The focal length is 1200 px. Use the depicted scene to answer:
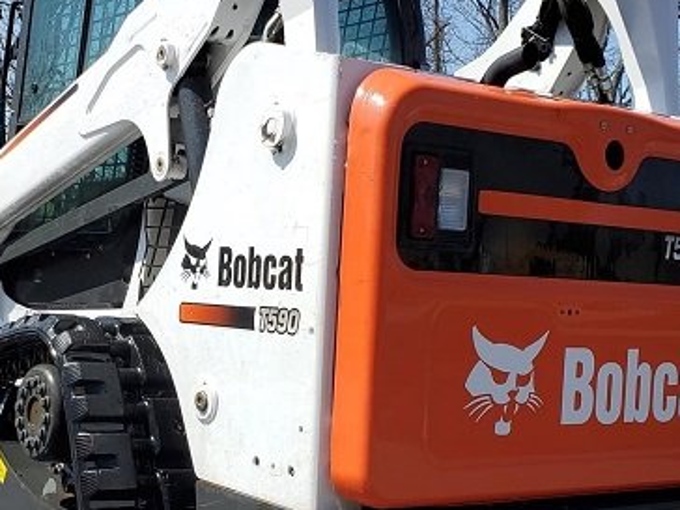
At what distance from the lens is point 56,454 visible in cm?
382

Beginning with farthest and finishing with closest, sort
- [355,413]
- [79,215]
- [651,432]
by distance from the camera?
[79,215], [651,432], [355,413]

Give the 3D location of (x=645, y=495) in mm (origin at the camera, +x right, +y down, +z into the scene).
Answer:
(924, 737, 3790)

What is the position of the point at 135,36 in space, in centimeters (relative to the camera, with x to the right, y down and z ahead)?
(-69, -74, 400)

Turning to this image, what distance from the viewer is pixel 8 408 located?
4.26 metres

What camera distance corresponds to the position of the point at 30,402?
12.8 ft

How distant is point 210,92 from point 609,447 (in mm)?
1614

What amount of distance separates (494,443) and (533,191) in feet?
2.29

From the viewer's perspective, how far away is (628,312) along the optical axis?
3.63 meters

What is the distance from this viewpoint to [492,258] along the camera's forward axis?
330 centimetres

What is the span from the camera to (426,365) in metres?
3.14

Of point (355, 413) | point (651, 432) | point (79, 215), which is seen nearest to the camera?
point (355, 413)

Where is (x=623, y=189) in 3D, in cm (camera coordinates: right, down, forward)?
(82, -19, 364)

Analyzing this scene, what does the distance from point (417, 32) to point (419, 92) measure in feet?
6.24

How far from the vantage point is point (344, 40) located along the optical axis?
4.93 metres

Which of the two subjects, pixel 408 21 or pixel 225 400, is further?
pixel 408 21

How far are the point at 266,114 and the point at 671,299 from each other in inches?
54.3

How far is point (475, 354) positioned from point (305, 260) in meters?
0.52

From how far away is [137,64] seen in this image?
3988 mm

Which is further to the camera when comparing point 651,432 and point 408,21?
point 408,21

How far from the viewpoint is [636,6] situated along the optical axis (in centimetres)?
436

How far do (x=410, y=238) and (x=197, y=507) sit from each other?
1.05 meters
